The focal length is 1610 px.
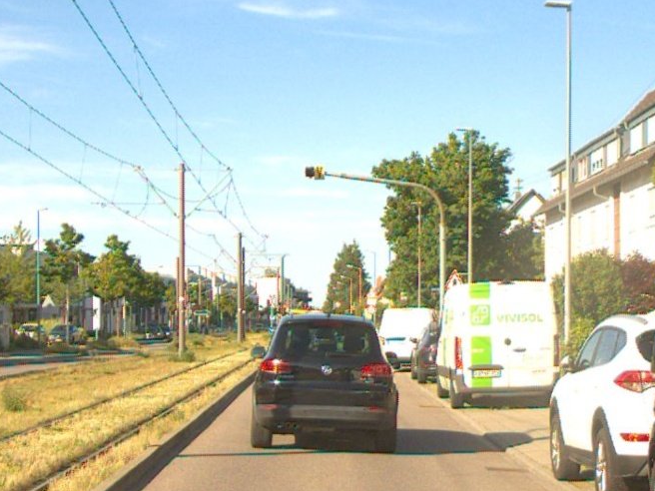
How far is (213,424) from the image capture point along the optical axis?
24.2 metres

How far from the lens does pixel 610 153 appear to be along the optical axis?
67.3 metres

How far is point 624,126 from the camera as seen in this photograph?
6567 centimetres

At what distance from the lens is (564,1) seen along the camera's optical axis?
38.4 metres

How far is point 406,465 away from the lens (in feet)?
60.1

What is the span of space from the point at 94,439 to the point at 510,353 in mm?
10760

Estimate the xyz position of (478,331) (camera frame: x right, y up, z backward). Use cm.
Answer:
(278, -151, -2953)

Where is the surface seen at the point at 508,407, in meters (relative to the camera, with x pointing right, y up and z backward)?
(3.29, -2.81, -29.18)

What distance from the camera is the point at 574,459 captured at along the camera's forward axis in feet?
54.8

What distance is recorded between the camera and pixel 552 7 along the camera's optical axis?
127 ft

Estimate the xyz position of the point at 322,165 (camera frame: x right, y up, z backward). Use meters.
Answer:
(-0.16, 2.20, -46.72)

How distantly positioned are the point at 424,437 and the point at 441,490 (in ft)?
23.5

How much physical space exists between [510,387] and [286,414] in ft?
35.8

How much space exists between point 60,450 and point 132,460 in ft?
5.04

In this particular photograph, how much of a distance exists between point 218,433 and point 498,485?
6.87 m

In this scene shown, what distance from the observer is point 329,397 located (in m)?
19.3

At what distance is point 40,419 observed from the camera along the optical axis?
25.3 m
